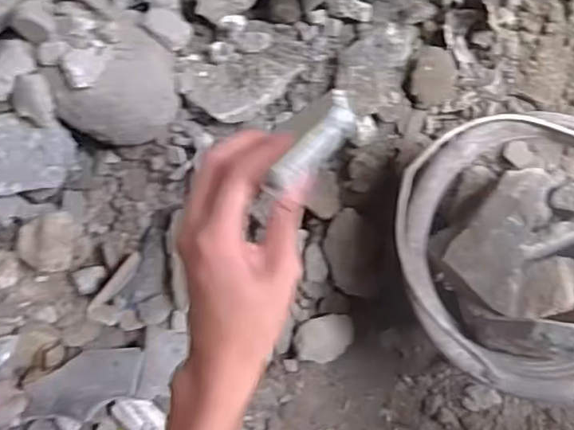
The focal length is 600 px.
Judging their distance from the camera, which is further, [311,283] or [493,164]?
[311,283]

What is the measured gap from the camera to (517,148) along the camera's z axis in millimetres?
510

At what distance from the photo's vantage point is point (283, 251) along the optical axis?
36.2 centimetres

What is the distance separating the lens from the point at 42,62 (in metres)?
0.546

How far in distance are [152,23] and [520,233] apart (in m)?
0.391

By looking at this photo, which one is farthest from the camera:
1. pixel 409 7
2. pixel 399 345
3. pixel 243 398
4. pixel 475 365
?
pixel 399 345

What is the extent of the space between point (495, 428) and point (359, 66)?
0.425 meters

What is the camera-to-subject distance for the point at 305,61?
1.919 ft

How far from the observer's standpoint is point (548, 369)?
19.49 inches

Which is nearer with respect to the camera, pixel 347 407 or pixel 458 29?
pixel 458 29

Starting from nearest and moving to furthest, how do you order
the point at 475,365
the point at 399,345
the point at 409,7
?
1. the point at 475,365
2. the point at 409,7
3. the point at 399,345

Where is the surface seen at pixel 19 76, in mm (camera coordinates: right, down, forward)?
(-219, -119, 545)

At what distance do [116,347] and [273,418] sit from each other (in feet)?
0.591

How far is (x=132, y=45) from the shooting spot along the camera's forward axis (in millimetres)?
570

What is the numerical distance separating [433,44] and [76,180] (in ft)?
1.275

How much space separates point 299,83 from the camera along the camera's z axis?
59.4 centimetres

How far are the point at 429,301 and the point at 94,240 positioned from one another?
34.3 cm

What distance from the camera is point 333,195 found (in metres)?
0.624

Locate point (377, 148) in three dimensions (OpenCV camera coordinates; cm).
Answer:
(10.1, -7.2, 63.1)

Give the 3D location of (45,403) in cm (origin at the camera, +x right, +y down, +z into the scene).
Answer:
(-22.7, 18.2, 63.9)

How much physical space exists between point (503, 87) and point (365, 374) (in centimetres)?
35.2

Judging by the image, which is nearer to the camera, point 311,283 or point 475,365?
point 475,365

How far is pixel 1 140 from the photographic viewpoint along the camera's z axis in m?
0.571
